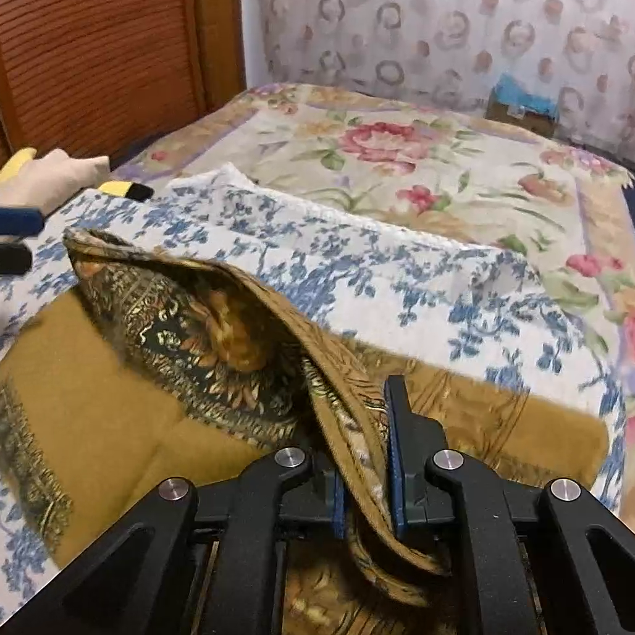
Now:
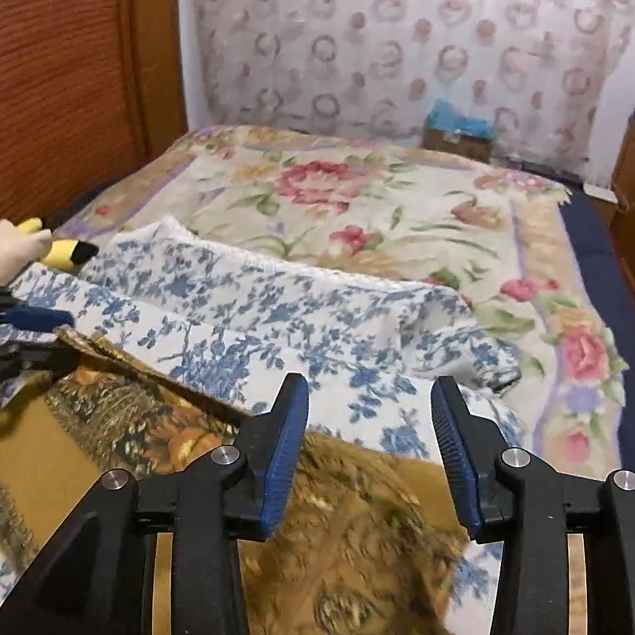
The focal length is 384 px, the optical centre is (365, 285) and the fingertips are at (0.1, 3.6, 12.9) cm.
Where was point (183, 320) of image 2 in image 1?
[259, 242]
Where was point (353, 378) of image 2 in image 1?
[453, 313]
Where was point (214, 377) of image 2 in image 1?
[294, 301]
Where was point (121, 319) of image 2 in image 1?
[186, 239]
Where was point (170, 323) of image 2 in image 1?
[243, 244]
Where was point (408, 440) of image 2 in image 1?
[512, 382]
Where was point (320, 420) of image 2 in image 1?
[417, 353]
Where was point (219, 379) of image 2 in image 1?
[300, 303]
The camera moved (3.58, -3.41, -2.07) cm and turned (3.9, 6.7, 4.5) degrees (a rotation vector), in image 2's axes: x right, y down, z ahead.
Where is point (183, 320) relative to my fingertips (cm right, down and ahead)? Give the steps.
Match in image 1: (259, 242)
Lens distortion: too large to triangulate
Depth by eye ≈ 28.3 cm
Right of the camera ≈ -14.7 cm
Down from the camera ≈ 2.9 cm
Offset = (right, down, depth) − fingertips = (-14.7, 2.9, 28.3) − (0.1, 3.6, 12.9) = (-14.8, -0.7, 15.4) cm
Between the fingers? no
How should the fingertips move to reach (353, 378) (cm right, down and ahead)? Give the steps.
Match in image 1: (453, 313)
Lens distortion: small
With the camera's turn undone = (453, 313) rotated by (-3.9, -6.7, -4.5) degrees = (410, 333)
Parallax in x = 410 − 353 = 57 px
Pixels from centre = 410 − 365 = 45 px
Depth = (focal length × move right − pixels from centre × move ahead) / parallax = (384 × 3.58 − 45 × (-2.07)) / 57 = (1374.72 − (-93.15)) / 57 = 1467.87 / 57 = 25.8 cm
Right of the camera ≈ -0.8 cm
Down from the camera ≈ 6.5 cm
Offset = (right, down, depth) − fingertips = (-0.8, 6.5, 25.8) − (0.1, 3.6, 12.9) = (-0.9, 2.9, 12.9) cm
Between the fingers? no
